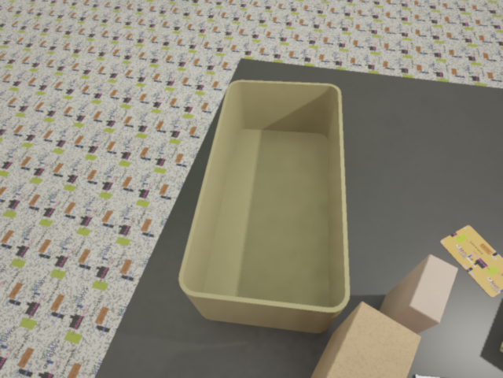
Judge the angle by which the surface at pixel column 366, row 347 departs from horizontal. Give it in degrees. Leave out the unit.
0
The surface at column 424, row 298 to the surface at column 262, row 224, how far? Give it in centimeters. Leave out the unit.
23.5
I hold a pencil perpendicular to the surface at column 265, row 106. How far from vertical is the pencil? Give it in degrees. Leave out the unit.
90
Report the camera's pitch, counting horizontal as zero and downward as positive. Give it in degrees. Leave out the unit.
56
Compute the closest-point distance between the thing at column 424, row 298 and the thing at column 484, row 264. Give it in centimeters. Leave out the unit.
9.9
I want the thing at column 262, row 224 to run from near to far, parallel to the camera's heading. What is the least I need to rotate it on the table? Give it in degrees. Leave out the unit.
11
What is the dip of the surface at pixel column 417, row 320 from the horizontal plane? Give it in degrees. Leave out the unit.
90
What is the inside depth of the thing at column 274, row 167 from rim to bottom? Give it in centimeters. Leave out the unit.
10.1
